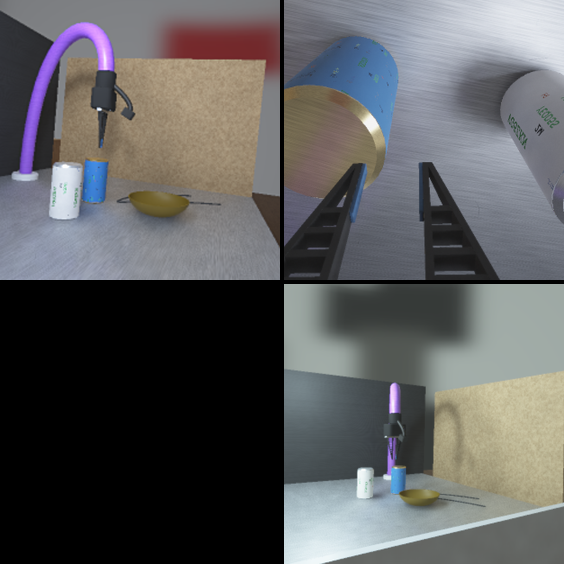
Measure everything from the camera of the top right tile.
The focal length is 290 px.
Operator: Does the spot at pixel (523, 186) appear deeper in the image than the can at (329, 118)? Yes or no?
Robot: yes
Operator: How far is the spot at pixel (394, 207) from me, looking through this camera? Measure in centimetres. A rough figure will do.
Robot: Its depth is about 32 centimetres.
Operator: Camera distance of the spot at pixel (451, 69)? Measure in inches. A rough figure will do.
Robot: It's roughly 10 inches from the lens.
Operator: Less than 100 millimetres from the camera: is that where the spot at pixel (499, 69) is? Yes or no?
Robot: no
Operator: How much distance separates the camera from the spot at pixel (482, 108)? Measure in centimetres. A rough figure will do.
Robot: About 26 centimetres from the camera.
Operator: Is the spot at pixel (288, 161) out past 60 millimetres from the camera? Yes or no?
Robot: yes
